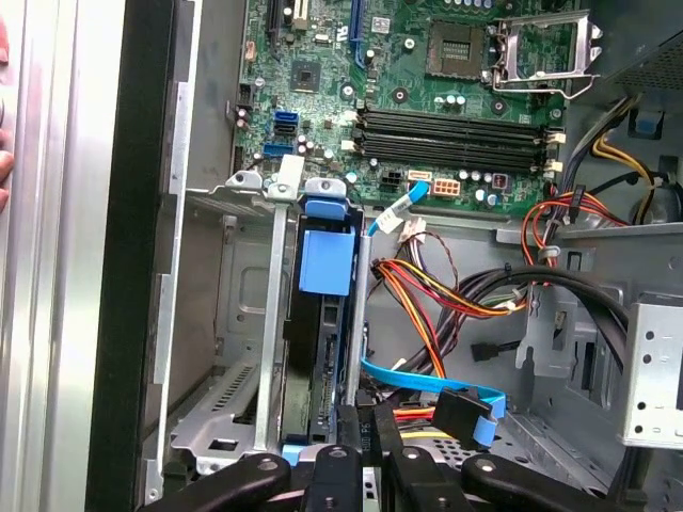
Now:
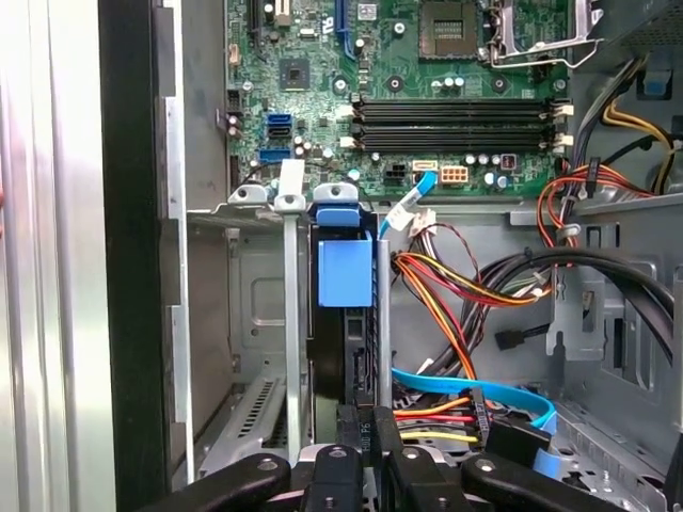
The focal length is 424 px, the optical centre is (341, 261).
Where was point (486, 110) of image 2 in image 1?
[483, 130]
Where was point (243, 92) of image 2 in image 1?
[255, 87]
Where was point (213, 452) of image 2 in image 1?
[186, 421]
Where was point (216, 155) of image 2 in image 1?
[221, 143]
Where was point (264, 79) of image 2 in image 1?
[275, 77]
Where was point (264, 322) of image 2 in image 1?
[250, 309]
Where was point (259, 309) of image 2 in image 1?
[247, 297]
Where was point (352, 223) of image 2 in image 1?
[338, 216]
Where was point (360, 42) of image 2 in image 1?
[370, 52]
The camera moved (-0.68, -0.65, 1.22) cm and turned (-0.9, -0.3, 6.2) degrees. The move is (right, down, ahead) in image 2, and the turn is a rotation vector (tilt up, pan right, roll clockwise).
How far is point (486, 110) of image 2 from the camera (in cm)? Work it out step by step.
Match in image 1: (483, 130)
Lens distortion: small
Without the rotation = (483, 130) rotated by (0.9, 0.3, -6.2) degrees = (471, 108)
Disparity in x = 471 − 486 = -15 px
Pixels from centre = 471 − 341 = 130 px
Depth = (focal length × move right − pixels from centre × move ahead) ÷ disparity = (424 × (-0.68) − 130 × 1.22) ÷ (-15) = (-288.32 − 158.6) ÷ (-15) = -446.92 ÷ (-15) = 29.8 cm
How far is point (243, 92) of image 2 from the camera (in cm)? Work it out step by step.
Match in image 1: (255, 87)
Lens distortion: small
Without the rotation = (255, 87) rotated by (0.9, 0.3, -6.2) degrees = (238, 90)
Disparity in x = 238 − 243 = -5 px, too small to triangulate
Estimated depth ≈ 30.1 cm
